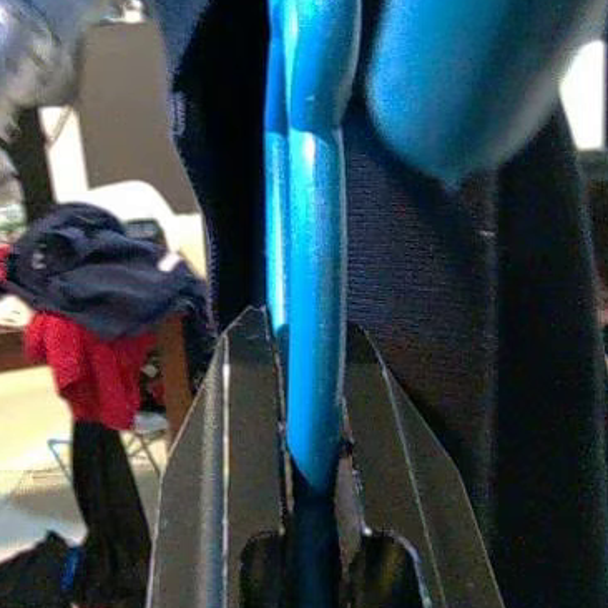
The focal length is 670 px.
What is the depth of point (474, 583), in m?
0.063
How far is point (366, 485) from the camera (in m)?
0.068
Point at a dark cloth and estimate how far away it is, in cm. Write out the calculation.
Pixel: (75, 264)
Edges: (27, 232), (161, 318)
Apparent size = sqrt((161 - 27)**2 + (318 - 232)**2) = 159 px
Real size ~ 23.4 cm
Distance from the camera = focal length * real size / apparent size = 670 * 23.4 / 159 = 98.6 cm
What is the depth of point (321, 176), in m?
0.075
